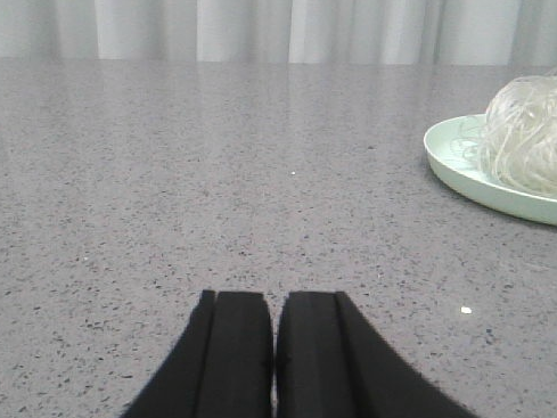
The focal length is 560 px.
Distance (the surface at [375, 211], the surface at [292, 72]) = 40cm
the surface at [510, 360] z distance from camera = 23cm
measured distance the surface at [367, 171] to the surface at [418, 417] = 35cm
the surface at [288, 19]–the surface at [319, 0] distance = 5cm
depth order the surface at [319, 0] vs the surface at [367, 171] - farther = the surface at [319, 0]
